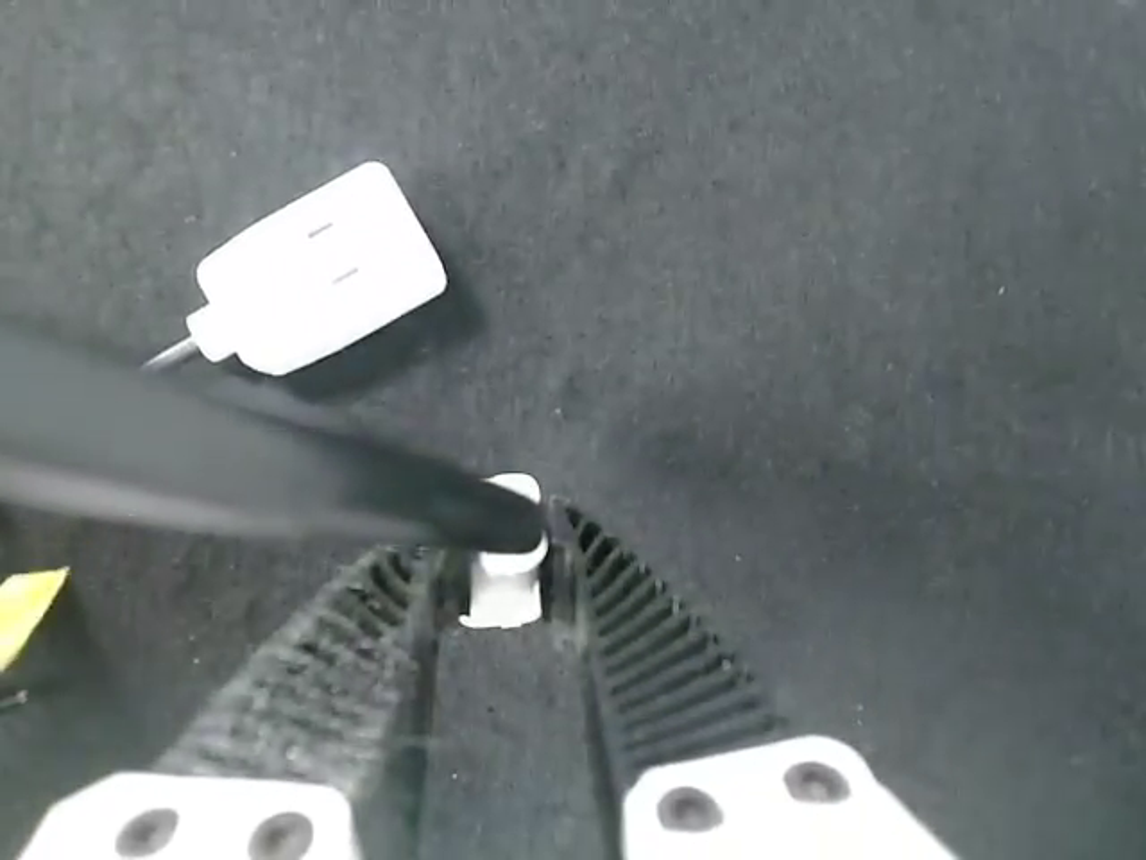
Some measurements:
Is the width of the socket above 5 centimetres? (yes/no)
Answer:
No
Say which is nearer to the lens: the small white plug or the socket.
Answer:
small white plug
